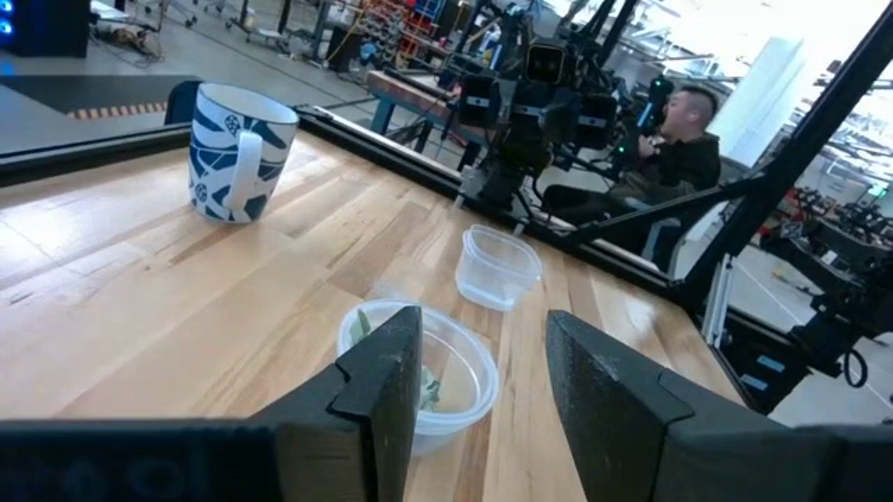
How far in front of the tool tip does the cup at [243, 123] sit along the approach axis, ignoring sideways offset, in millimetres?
Roughly 296 millimetres.
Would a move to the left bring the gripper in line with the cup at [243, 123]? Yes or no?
Yes.
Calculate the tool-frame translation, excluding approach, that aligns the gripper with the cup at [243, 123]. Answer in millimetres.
Left: 185 millimetres, up: 30 millimetres.
